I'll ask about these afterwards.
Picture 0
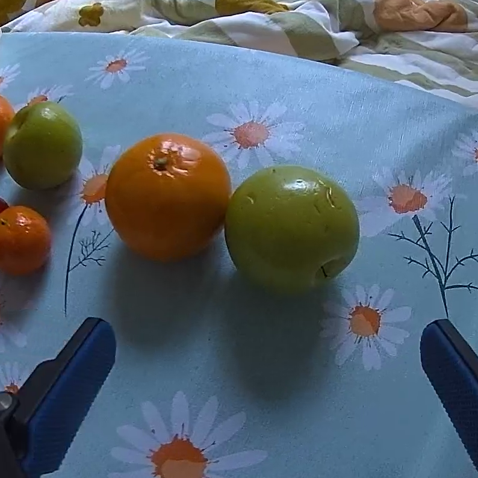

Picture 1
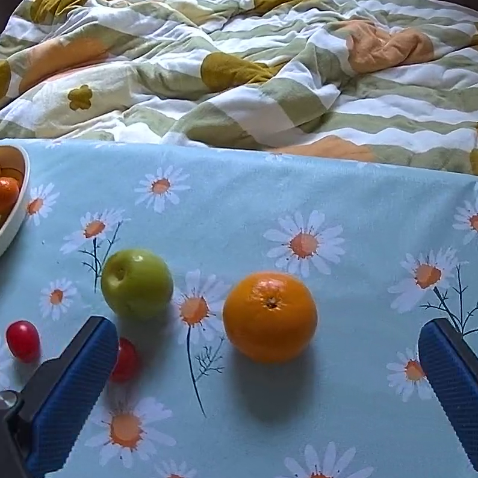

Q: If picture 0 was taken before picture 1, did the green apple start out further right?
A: yes
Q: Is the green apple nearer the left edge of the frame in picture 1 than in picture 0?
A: yes
